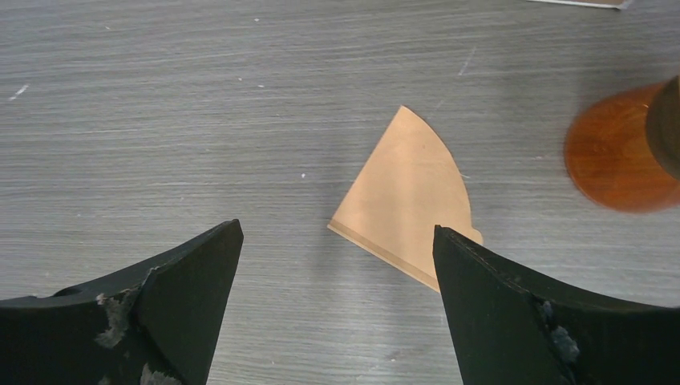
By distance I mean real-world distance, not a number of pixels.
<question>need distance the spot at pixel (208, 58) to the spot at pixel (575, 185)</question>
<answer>It comes to 332 mm.</answer>
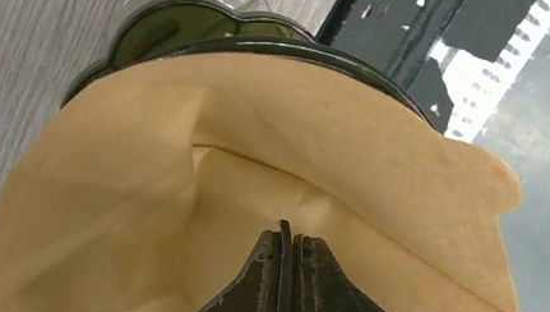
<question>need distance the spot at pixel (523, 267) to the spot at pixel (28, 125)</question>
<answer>It comes to 386 mm.</answer>
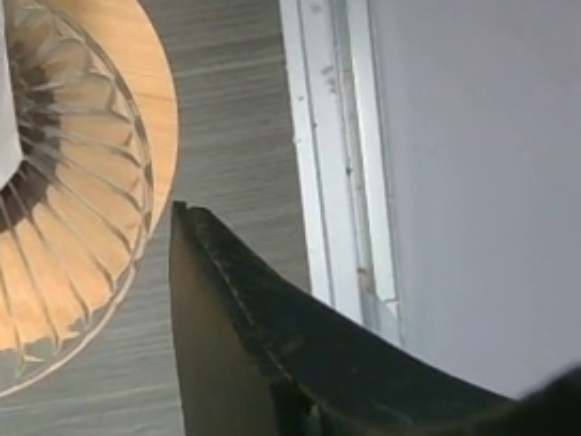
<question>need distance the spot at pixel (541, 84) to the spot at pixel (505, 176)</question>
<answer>It comes to 47 mm.</answer>
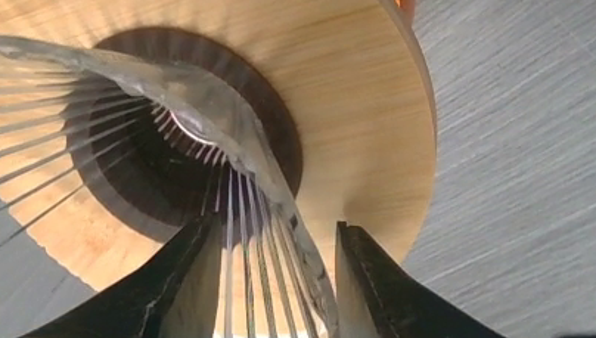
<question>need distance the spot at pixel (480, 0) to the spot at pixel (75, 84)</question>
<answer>It comes to 172 mm.</answer>
